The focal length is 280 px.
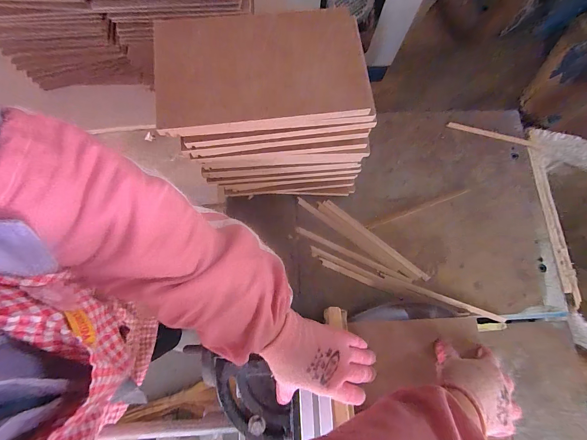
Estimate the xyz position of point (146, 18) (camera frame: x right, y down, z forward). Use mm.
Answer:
(-214, -294, 408)

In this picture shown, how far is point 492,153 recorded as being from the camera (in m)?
0.491

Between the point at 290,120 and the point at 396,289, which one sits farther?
the point at 396,289

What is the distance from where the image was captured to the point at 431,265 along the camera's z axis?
43.8cm

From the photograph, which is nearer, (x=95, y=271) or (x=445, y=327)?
(x=95, y=271)

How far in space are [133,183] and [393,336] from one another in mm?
391

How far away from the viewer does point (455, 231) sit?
1.473ft

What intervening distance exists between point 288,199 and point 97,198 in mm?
296

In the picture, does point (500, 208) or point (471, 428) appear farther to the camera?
point (500, 208)

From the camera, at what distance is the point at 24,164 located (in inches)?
6.43

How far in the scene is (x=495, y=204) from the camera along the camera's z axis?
465 mm

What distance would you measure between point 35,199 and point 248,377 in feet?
1.102

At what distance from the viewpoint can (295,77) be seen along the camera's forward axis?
0.893ft

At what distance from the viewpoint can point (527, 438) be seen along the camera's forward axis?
38.5 cm

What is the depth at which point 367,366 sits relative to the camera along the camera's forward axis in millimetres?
382

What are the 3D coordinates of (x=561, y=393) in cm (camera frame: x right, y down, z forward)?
(39.2, 25.4, 40.9)

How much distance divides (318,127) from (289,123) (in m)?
0.033

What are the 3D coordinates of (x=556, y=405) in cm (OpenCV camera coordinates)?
(37.9, 26.8, 40.4)

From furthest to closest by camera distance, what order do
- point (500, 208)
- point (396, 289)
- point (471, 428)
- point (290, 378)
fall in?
point (500, 208), point (396, 289), point (290, 378), point (471, 428)

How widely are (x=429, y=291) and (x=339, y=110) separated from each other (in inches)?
12.28

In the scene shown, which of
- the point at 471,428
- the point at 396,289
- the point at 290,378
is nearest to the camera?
the point at 471,428

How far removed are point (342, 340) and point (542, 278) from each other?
349 mm

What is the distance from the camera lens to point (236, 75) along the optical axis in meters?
0.268
